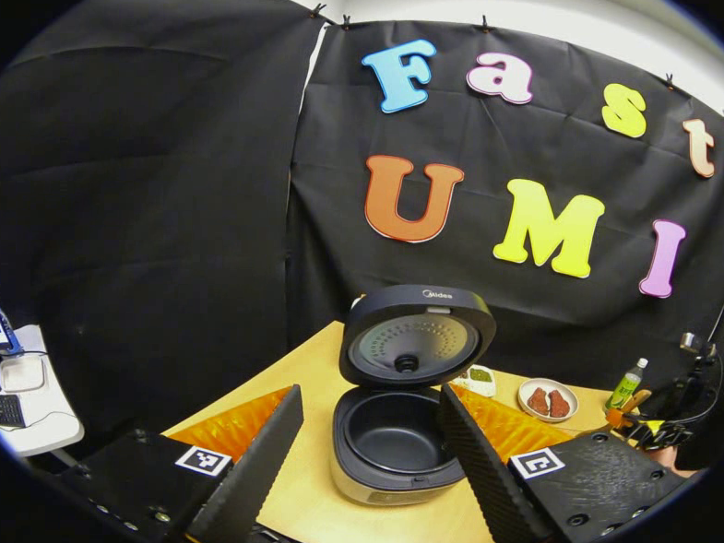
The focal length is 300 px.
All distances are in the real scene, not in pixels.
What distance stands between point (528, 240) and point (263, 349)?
1.03 m

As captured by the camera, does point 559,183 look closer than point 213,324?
Yes

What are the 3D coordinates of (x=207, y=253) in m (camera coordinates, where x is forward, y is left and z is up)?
(0.789, 0.462, 0.057)

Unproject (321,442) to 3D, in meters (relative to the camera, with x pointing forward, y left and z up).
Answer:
(0.469, 0.082, -0.370)

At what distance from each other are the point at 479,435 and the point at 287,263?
103.2cm

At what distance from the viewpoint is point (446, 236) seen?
0.87 metres

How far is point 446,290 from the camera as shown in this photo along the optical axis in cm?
35.4

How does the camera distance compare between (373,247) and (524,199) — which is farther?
(373,247)

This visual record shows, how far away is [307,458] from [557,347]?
82.8 cm

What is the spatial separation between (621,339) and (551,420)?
1.719ft

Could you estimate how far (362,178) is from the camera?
0.92 meters

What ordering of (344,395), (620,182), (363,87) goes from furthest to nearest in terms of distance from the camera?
1. (363,87)
2. (620,182)
3. (344,395)

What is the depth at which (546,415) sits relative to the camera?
0.51m

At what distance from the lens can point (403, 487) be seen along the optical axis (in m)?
0.28

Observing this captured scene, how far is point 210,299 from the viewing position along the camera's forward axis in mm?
837

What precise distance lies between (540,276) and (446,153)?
0.51 meters

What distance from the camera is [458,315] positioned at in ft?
1.14

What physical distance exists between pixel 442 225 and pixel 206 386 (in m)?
1.02

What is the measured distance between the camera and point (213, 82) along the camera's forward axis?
589 millimetres

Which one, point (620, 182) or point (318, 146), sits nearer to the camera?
point (620, 182)

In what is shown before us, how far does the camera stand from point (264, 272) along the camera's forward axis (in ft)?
3.23

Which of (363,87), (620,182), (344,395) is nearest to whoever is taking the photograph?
(344,395)

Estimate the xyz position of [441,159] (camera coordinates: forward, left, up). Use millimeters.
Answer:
(818, -239, 388)
